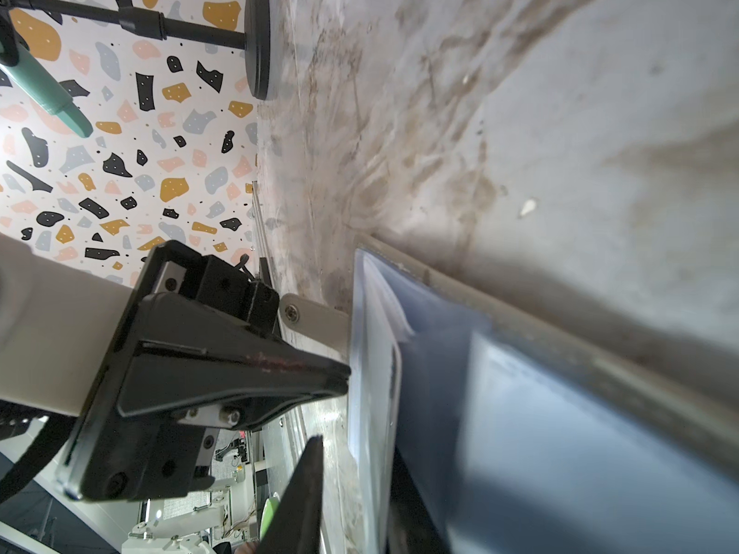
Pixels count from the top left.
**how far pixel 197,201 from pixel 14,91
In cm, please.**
28.1

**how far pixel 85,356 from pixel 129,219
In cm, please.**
62.0

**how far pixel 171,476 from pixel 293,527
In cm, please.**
9.2

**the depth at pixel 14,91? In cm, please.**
42.2

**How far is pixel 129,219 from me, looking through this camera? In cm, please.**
58.9

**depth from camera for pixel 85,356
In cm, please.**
11.2

